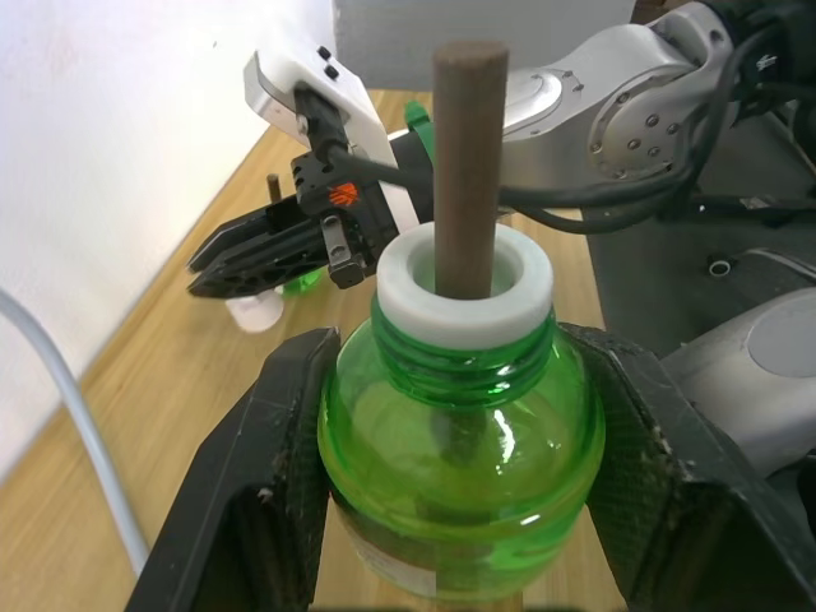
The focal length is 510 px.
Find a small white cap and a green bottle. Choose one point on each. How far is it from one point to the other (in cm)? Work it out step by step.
Small white cap: at (256, 313), depth ≈ 28.2 cm
Green bottle: at (460, 427), depth ≈ 6.5 cm
Offset across the image ≈ 9.0 cm
Depth offset = 28.2 − 6.5 = 21.7 cm
Straight-line distance = √(offset across the image² + depth offset²) = √(9.0² + 21.7²) = 23.5 cm
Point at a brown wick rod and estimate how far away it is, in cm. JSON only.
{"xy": [466, 277], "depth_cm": 6.4}
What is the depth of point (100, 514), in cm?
22.6
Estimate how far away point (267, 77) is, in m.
0.17
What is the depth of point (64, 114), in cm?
26.7
